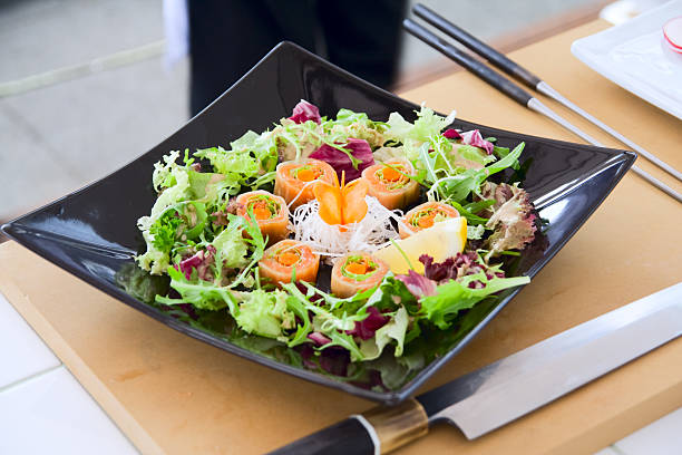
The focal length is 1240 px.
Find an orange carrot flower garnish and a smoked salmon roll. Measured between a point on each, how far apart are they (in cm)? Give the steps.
Orange carrot flower garnish: at (341, 201), depth ≈ 78.4 cm
Smoked salmon roll: at (301, 180), depth ≈ 82.0 cm
Difference across the image ≈ 3.0 cm
Depth difference = 82.0 - 78.4 = 3.6 cm
Straight-line distance = √(difference across the image² + depth difference²) = √(3.0² + 3.6²) = 4.7 cm
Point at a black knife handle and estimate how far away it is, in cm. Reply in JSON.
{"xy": [469, 63], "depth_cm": 100.4}
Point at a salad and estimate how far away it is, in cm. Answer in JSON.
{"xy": [339, 234], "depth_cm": 78.1}
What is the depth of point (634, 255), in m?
0.824
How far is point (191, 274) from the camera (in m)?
0.738
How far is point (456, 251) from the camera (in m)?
0.746
